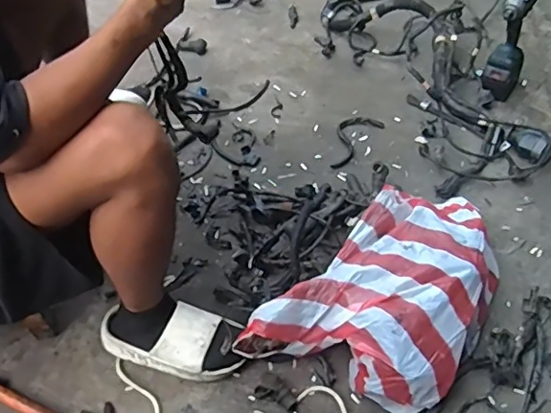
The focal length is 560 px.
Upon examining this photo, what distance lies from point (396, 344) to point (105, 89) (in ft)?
1.753

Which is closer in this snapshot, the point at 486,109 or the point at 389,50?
the point at 486,109

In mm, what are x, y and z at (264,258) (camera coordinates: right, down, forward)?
(-22, 102, 1100)

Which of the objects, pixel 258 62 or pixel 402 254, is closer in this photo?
pixel 402 254

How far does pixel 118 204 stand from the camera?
705mm

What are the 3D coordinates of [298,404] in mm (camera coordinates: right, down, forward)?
(39, 339, 951)

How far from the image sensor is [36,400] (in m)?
0.968

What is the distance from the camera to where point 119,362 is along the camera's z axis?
3.310 ft

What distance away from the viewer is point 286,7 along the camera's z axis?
5.593 feet

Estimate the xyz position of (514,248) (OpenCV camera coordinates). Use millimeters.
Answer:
(487, 86, 1121)

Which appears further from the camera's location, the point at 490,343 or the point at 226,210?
the point at 226,210

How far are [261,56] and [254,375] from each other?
919mm

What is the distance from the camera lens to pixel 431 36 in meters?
1.459

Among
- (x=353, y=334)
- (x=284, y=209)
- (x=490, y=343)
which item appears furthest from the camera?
(x=284, y=209)

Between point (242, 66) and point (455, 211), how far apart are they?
75.6cm

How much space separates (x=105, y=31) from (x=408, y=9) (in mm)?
1074

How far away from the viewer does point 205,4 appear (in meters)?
1.715

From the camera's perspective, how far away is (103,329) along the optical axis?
1.013 meters

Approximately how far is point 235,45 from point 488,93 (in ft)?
2.297

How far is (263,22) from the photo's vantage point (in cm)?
165.8

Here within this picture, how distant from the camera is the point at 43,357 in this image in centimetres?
102.5

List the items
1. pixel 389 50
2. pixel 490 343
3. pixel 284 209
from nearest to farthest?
pixel 490 343, pixel 284 209, pixel 389 50

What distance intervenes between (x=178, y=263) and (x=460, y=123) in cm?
75.0
